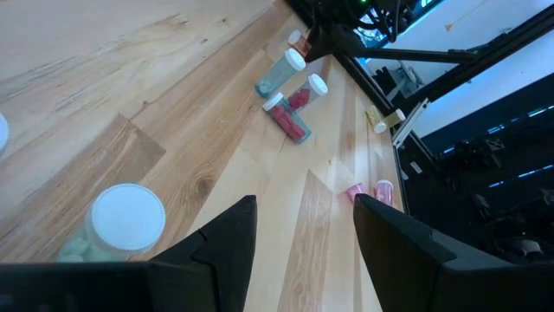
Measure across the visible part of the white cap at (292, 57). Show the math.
Physical span ≈ 2.6 cm
Edge pixels: (286, 51), (303, 68)
Apparent span = sqrt((303 - 286)^2 + (68 - 51)^2) = 24 px
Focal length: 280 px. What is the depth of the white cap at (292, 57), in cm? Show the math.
Depth = focal length * physical span / apparent span = 280 * 2.6 / 24 = 30.3 cm
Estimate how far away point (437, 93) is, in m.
0.68
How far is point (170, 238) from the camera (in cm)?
17.5
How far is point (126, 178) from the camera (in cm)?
17.4
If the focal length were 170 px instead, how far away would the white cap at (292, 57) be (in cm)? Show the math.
Depth = focal length * physical span / apparent span = 170 * 2.6 / 24 = 18.4 cm
